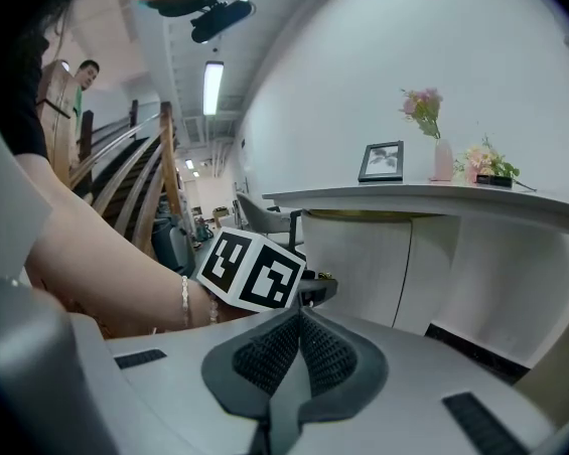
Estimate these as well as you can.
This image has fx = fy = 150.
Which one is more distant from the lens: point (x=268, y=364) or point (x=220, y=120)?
point (x=220, y=120)
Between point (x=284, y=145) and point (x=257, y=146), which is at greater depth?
point (x=257, y=146)
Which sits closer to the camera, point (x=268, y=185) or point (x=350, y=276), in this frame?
point (x=350, y=276)
